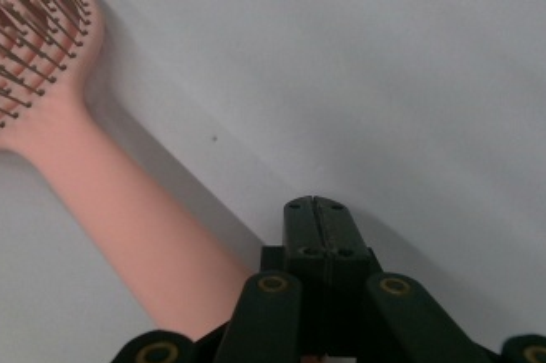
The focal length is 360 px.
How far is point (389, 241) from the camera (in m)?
0.11
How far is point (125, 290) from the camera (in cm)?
11.1
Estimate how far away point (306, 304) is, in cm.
7.3
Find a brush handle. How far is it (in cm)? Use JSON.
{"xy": [131, 224], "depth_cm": 9.8}
